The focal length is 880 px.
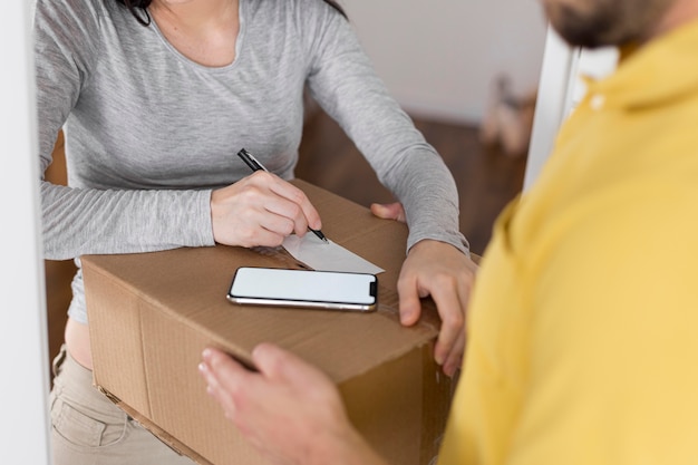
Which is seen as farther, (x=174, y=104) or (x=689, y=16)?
(x=174, y=104)

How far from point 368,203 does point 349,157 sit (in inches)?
16.3

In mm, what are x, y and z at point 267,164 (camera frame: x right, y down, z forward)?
(-120, -99, 1284)

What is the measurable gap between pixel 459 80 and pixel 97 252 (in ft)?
9.80

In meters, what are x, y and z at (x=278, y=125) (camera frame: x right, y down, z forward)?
(-0.10, -0.15, 1.27)

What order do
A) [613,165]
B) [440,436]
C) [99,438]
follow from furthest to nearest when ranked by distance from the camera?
[99,438], [440,436], [613,165]

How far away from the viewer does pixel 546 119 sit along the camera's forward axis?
52.0 inches

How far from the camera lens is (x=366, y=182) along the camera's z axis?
3.19 metres

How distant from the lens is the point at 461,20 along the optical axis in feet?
12.0

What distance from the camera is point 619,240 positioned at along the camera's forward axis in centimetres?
49

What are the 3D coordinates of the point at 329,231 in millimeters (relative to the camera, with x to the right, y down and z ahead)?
(-23, -1, 1043)

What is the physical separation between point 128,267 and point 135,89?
320mm

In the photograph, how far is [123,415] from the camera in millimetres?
1101

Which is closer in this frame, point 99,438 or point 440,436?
point 440,436

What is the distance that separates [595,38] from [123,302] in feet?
1.78

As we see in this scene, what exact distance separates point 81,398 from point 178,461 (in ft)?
0.49

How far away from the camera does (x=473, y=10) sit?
11.9 ft

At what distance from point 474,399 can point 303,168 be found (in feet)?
8.76

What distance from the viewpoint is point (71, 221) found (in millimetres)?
1010

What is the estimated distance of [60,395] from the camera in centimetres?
115

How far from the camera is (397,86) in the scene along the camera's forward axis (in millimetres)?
3852

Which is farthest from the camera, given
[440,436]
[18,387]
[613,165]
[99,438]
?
[99,438]
